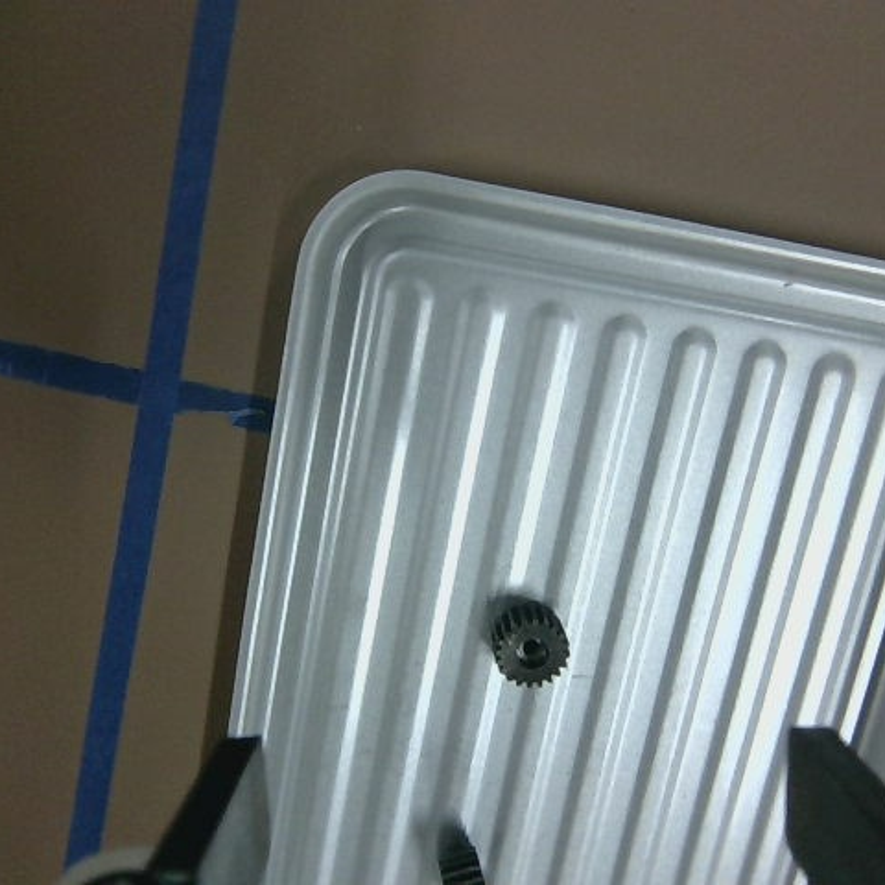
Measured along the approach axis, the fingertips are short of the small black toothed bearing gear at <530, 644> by 8.6 cm.
